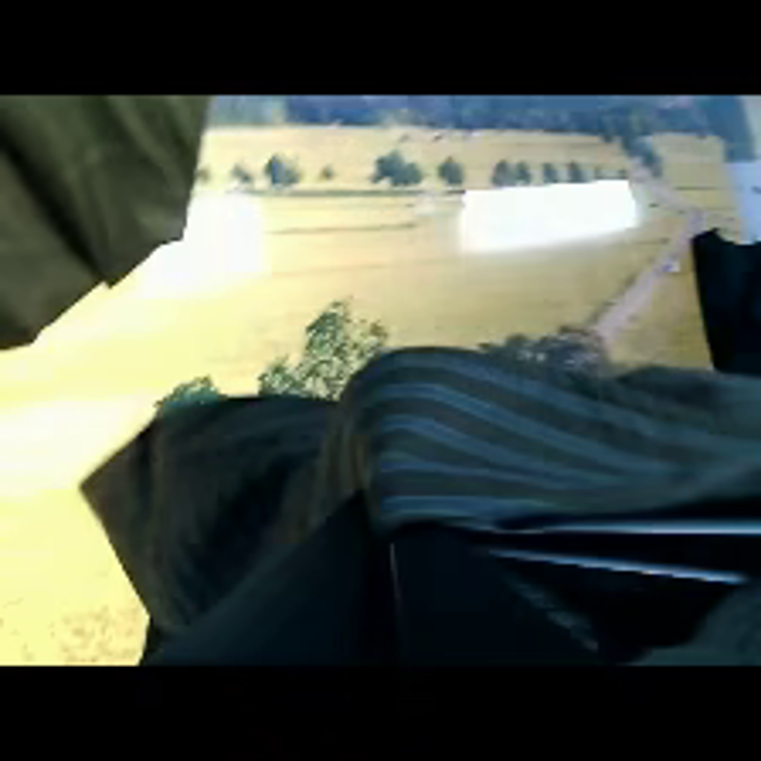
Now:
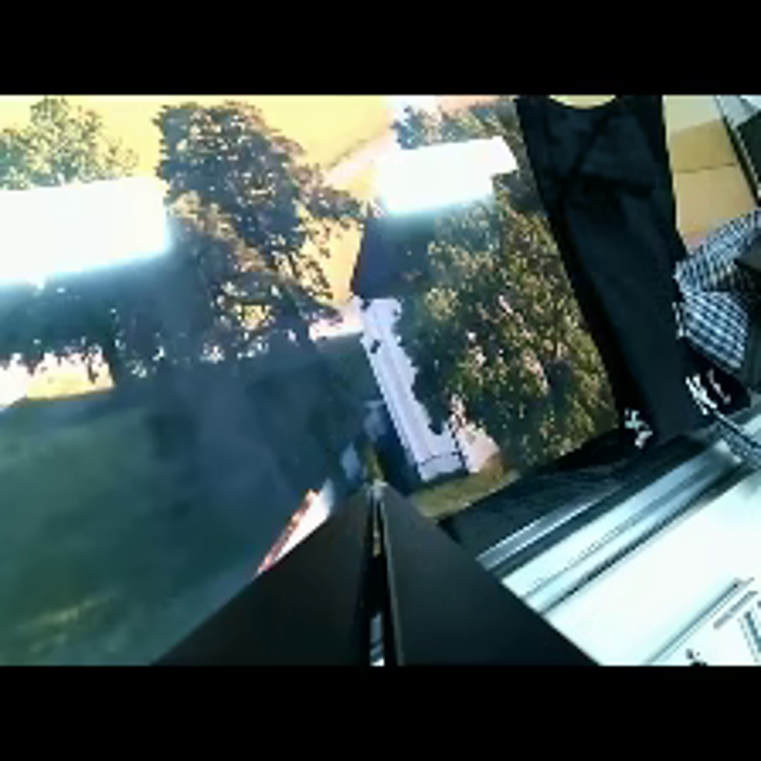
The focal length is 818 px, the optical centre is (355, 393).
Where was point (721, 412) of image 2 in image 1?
out of view
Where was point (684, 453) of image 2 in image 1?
out of view
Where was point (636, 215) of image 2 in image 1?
out of view
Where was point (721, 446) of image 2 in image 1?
out of view
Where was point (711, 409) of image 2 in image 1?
out of view
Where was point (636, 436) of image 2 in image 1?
out of view
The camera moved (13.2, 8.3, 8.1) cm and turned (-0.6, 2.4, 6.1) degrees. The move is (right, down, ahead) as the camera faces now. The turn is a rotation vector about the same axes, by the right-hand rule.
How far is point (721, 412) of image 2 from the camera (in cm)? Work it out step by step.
In image 1: out of view, so can't triangulate
Depth by eye: about 76.4 cm
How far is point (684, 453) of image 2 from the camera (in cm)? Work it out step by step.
In image 1: out of view, so can't triangulate
Depth by eye: about 75.4 cm
